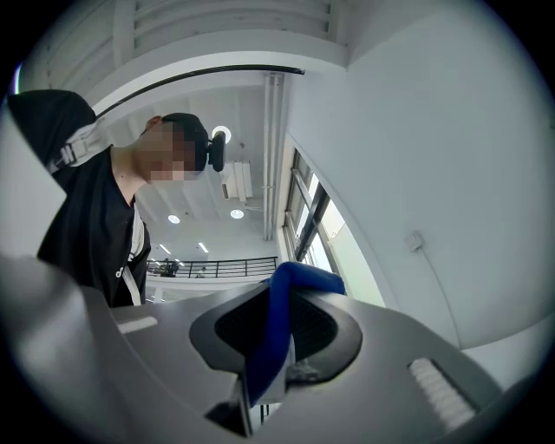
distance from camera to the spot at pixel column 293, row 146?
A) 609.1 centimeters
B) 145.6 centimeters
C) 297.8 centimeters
C)
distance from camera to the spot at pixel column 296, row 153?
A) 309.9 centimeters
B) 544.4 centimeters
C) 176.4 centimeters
A)
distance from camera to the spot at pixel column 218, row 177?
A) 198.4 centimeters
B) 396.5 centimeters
B)
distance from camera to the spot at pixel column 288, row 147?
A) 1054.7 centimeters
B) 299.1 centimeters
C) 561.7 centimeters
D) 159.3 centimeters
B)
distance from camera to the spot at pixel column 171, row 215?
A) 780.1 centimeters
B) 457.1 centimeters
B)
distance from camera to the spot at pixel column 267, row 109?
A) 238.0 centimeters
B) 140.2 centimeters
A)
